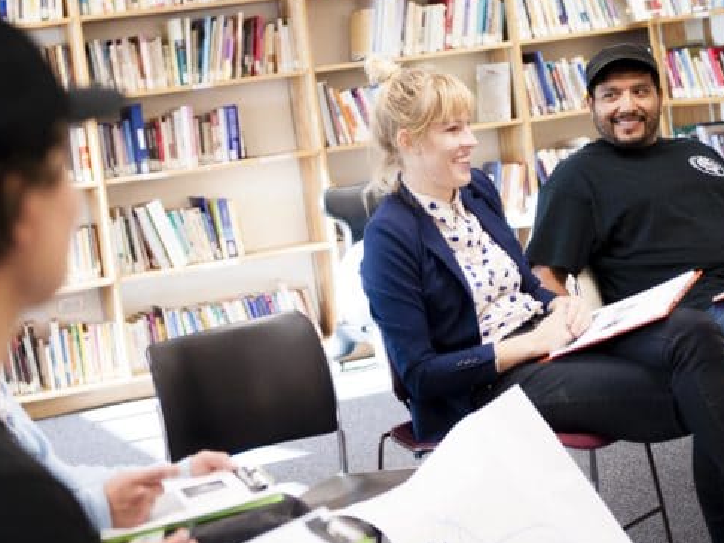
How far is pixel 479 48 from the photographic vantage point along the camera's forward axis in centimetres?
675

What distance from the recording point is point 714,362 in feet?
8.64

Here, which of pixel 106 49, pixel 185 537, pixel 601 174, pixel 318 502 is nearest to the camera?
pixel 185 537

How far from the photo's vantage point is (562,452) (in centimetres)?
228

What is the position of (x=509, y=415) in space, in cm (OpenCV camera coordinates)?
(26, 25, 230)

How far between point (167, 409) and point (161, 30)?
408 centimetres

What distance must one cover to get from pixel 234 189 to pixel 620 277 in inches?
144

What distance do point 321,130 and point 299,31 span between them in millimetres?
491

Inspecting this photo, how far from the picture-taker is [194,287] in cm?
669

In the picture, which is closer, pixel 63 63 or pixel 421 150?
pixel 421 150

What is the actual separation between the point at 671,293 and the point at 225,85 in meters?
4.15

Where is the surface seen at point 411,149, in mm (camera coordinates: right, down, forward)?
(112, -278, 3023)

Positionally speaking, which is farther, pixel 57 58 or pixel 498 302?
pixel 57 58

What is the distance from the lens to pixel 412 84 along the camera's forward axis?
3.05m

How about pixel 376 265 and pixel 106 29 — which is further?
pixel 106 29

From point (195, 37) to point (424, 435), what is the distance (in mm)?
3929

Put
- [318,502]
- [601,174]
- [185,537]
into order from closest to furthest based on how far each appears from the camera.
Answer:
[185,537] → [318,502] → [601,174]

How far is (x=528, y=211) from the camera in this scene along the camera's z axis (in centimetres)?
673

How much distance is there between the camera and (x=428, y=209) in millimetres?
3015

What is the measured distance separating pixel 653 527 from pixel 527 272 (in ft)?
2.68

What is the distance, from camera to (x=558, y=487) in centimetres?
225

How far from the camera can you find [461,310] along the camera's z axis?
293 cm

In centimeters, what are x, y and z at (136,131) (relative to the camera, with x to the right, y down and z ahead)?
(-108, -67, 632)
